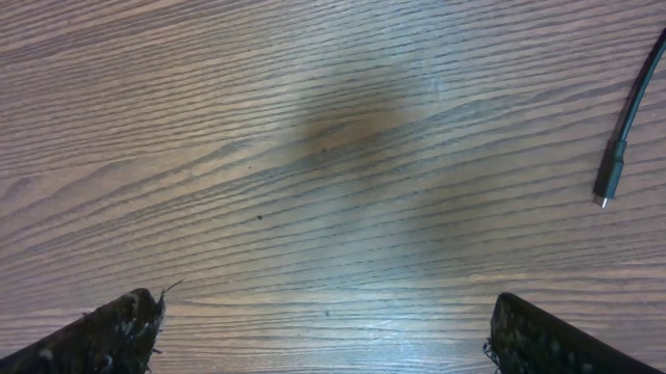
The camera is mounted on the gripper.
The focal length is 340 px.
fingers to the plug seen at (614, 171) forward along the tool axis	11.7 cm.
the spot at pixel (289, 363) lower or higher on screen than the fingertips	Lower.
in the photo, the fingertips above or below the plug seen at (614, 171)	Below.
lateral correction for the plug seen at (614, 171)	Right.
